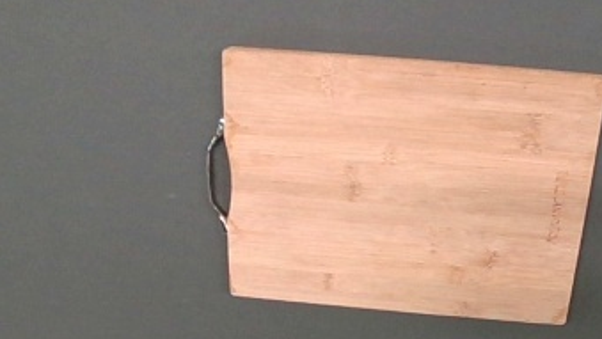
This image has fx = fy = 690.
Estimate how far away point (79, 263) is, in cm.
68.8
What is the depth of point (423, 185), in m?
0.623
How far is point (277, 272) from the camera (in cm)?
66.8
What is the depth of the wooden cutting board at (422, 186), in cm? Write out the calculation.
True size: about 32.4 cm
Edges: (230, 170), (586, 200)
Size in the image = sqrt((586 - 230)^2 + (200 - 170)^2) = 357 px
Depth = focal length * true size / size in the image = 690 * 32.4 / 357 = 62.6 cm
